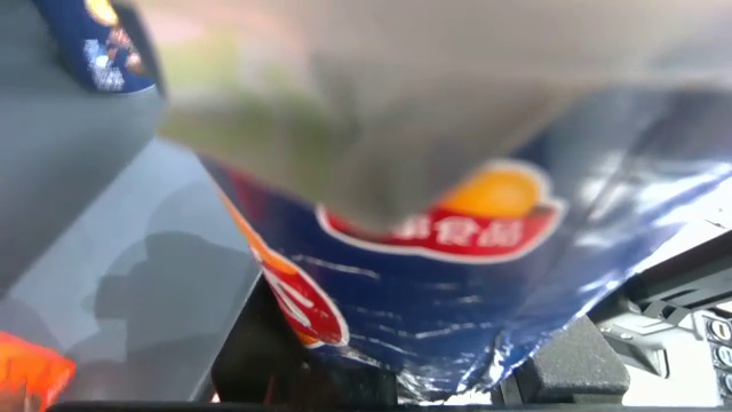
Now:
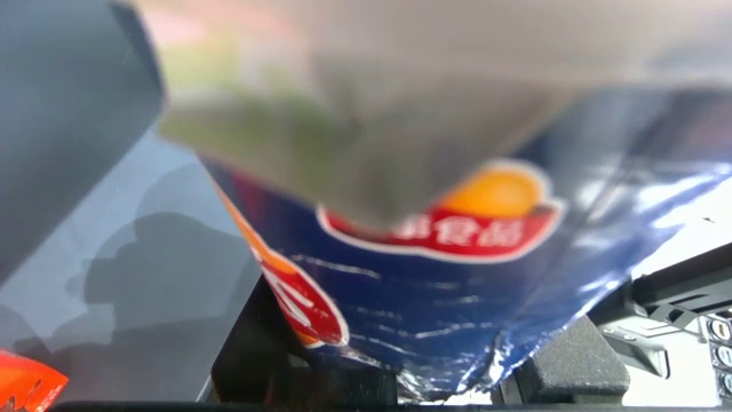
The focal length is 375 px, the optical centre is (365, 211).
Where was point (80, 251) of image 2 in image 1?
[93, 269]
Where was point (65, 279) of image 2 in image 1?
[79, 297]
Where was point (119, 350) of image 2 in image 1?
[131, 364]
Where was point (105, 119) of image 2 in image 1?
[115, 143]
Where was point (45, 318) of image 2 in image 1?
[60, 335]
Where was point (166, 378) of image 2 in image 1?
[176, 390]
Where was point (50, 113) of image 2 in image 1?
[64, 139]
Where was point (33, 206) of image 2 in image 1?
[49, 228]
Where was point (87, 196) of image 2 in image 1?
[99, 216]
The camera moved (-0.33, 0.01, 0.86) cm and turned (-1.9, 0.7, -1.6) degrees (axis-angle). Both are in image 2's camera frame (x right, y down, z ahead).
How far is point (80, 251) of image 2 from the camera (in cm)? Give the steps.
Match in image 1: (93, 269)
Lens distortion: small
Corrected for the turn = (93, 269) rotated by (1.9, -0.7, 1.6) degrees = (86, 249)
Shift in x = 86 − 80 = 6 px, too small to triangulate
Depth ≈ 21.3 cm
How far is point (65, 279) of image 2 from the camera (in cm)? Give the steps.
Match in image 1: (79, 297)
Lens distortion: small
Corrected for the turn = (79, 297) rotated by (1.9, -0.7, 1.6) degrees = (72, 277)
Shift in x = 72 − 65 = 7 px, too small to triangulate
Depth ≈ 20.4 cm
